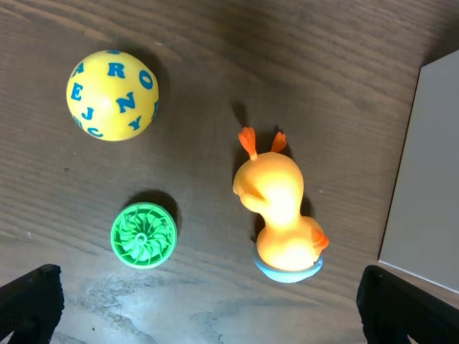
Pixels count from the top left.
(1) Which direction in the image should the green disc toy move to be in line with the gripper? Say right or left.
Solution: right
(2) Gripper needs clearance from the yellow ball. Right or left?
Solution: right
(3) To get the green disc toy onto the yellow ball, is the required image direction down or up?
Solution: up
